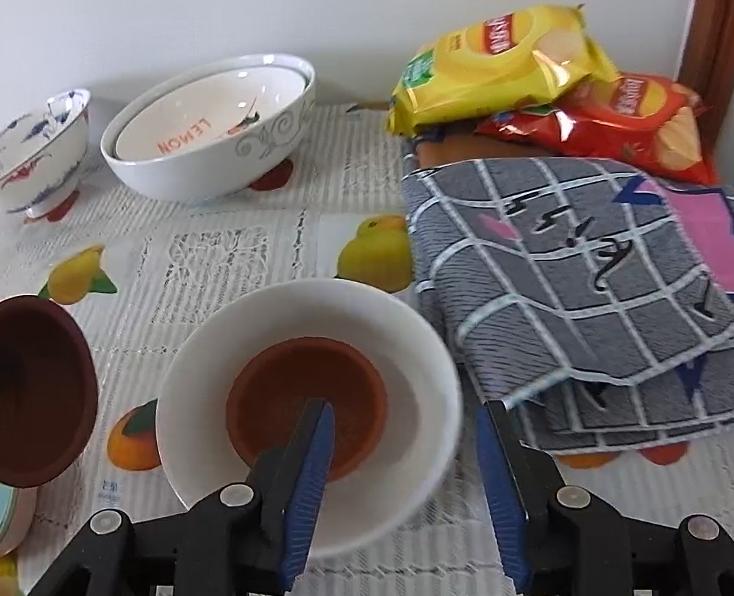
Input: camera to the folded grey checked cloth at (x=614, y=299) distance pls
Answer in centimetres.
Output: 21.8
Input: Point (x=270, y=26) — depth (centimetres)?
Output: 39.5
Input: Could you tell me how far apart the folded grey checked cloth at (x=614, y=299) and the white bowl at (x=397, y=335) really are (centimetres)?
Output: 12.5
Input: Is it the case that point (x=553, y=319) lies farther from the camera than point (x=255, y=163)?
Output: No
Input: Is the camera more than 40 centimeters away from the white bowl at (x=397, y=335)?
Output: No
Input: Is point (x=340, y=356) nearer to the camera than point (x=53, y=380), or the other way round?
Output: point (x=53, y=380)
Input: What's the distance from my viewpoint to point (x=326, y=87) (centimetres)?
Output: 44.7
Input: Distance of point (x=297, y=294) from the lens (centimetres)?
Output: 20.6
